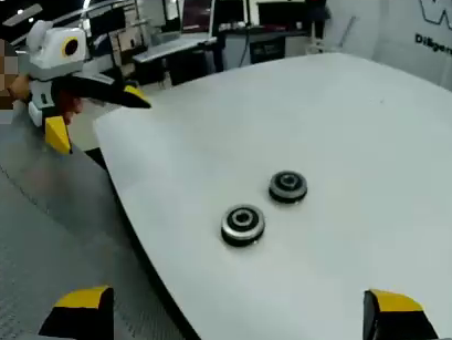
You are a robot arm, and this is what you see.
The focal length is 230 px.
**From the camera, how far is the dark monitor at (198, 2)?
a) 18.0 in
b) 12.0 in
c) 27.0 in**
c)

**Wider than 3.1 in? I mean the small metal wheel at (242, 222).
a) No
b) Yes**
a)

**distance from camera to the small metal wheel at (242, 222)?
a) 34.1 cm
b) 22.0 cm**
b)

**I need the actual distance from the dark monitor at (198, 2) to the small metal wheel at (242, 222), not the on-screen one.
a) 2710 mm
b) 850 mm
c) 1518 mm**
b)

